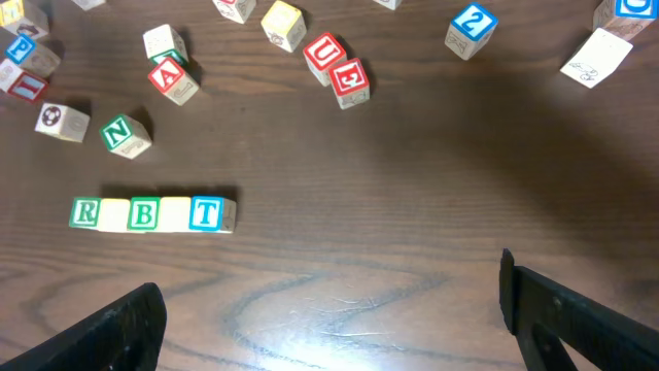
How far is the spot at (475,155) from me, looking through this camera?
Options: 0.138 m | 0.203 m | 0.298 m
0.298 m
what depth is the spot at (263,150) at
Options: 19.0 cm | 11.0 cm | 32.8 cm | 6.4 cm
32.8 cm
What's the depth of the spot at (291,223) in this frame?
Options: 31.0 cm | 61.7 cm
31.0 cm
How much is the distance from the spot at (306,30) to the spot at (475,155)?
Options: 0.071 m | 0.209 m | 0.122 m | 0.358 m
0.209 m
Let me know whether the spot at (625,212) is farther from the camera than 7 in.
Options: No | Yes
Yes
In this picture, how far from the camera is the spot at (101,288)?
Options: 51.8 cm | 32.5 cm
32.5 cm
